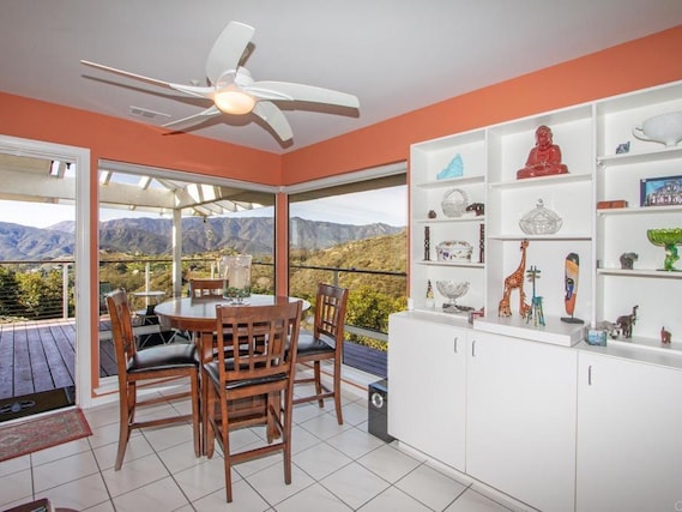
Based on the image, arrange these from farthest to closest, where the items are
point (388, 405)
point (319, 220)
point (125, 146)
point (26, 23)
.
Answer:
point (319, 220) > point (125, 146) > point (388, 405) > point (26, 23)

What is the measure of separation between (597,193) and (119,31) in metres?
2.79

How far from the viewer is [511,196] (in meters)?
2.48

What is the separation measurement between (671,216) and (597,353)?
2.88 ft

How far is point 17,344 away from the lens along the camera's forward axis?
190 inches

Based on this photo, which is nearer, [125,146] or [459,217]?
[459,217]

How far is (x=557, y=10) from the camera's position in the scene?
1761 millimetres

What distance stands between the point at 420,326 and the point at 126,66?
8.62 ft

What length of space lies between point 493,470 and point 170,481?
6.31 ft

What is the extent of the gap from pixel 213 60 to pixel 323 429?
263cm

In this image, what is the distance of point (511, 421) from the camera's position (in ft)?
6.43

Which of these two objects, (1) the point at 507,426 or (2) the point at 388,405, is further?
(2) the point at 388,405

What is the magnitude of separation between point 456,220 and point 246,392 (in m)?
1.81

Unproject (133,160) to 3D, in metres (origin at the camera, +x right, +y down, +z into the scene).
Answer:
(-1.94, -0.90, 3.29)

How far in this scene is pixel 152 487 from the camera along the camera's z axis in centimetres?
210

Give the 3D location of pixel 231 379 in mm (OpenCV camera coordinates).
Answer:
(-629, 710, 2032)

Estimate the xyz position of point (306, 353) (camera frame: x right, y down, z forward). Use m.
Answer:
(-0.28, 0.77, 2.81)

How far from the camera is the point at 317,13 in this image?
5.88ft

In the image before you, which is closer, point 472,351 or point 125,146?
point 472,351

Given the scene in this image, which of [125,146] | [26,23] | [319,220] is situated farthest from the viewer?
[319,220]

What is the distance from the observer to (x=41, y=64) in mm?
2302

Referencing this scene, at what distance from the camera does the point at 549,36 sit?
1984 millimetres

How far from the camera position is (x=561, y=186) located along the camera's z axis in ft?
7.48
